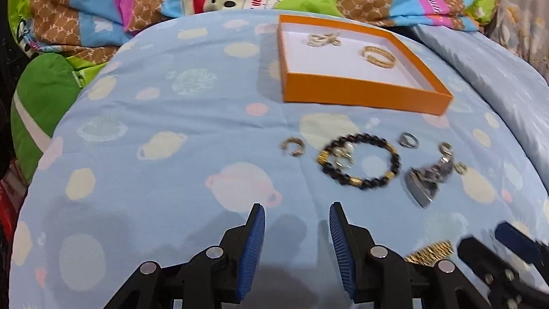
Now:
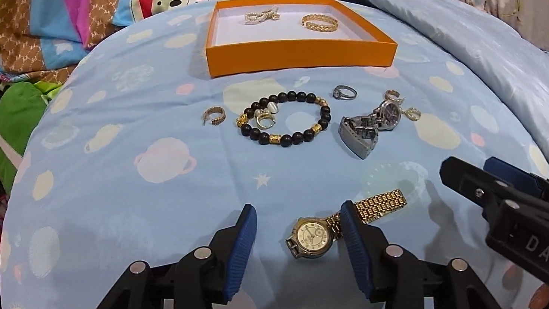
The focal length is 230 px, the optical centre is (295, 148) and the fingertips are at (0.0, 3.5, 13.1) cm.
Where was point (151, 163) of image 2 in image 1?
[229, 189]
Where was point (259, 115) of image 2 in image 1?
[338, 154]
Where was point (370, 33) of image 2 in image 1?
[427, 79]
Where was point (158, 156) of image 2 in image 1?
[236, 183]
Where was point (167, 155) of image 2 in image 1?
[248, 183]
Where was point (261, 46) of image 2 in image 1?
[340, 81]
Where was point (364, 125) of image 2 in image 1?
[427, 177]
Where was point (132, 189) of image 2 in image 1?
[208, 216]
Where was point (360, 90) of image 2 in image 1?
[421, 140]
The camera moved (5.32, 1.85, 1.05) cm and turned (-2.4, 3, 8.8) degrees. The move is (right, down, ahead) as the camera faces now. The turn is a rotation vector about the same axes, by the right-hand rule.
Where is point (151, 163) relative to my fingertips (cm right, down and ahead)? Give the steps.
Match in image 1: (229, 189)
Lens distortion: too large to triangulate
Depth ≈ 14.2 cm
Right of the camera ≈ -10.4 cm
Down from the camera ≈ 1.0 cm
Offset = (right, down, depth) - fingertips = (-10.4, 1.0, 14.2) - (0.0, 3.5, 13.1) = (-10.4, -2.5, 1.1) cm
Between the fingers? no
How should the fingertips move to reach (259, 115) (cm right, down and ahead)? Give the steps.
Match in image 1: (338, 154)
Lens distortion: small
Without the rotation = (338, 154) rotated by (2.4, -3, -8.8) degrees = (325, 139)
Parallax in x = 325 - 259 = 66 px
Pixels from centre = 325 - 295 = 30 px
Depth = (focal length × move right - pixels from centre × move ahead) / parallax = (230 × 5.32 - 30 × 1.05) / 66 = (1223.6 - 31.5) / 66 = 1192.1 / 66 = 18.1 cm
Right of the camera = (x - centre x) × depth / focal length = (259 - 295) × 18.1 / 230 = -2.8 cm
Down from the camera = (y - centre y) × depth / focal length = (115 - 148) × 18.1 / 230 = -2.6 cm
Offset = (right, down, depth) - fingertips = (-2.8, -2.6, 18.1) - (0.0, 3.5, 13.1) = (-2.8, -6.1, 5.0) cm
Between the fingers? no
